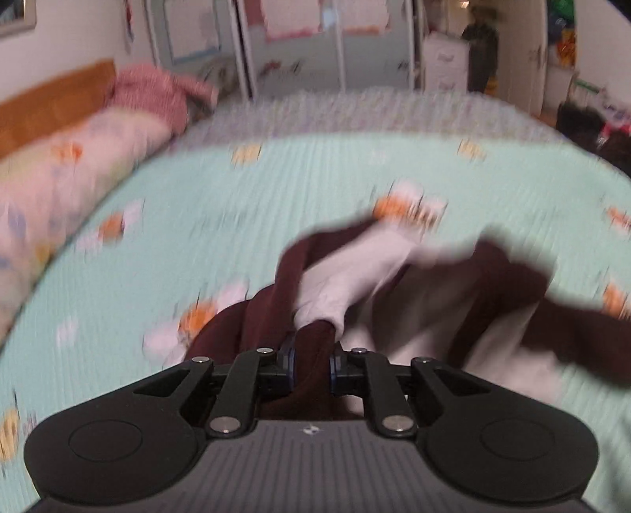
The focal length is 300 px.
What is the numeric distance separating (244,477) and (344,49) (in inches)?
90.92

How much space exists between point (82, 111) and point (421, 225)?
1.546 meters

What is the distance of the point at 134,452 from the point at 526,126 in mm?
1279

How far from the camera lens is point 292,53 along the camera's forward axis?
5.590ft

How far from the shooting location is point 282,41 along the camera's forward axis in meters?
1.638

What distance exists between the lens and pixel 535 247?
34.3cm

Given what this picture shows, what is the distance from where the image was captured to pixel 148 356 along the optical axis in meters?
0.287

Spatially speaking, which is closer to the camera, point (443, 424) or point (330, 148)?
point (443, 424)

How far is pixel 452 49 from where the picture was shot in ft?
5.084

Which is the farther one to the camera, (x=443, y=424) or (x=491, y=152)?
(x=491, y=152)

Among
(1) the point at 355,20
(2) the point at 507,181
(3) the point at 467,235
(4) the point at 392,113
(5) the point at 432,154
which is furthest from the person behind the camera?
(1) the point at 355,20

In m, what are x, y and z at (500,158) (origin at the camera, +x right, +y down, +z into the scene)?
(0.463, -0.265, 0.572)

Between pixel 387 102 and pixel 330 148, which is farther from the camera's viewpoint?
pixel 387 102

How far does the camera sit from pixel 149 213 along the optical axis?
20.92 inches

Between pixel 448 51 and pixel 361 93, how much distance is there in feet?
4.084

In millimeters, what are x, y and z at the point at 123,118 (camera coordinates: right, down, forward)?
(-632, -503, 751)

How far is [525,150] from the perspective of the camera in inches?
24.18

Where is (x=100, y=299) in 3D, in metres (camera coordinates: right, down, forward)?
(-0.320, 0.048, 0.362)

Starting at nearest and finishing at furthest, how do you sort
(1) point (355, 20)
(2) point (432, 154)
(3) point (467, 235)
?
1. (3) point (467, 235)
2. (2) point (432, 154)
3. (1) point (355, 20)

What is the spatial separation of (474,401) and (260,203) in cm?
47.6

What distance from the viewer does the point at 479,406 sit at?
6.0 centimetres

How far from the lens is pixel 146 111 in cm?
84.1

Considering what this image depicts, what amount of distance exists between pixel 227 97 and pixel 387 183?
2.003 meters
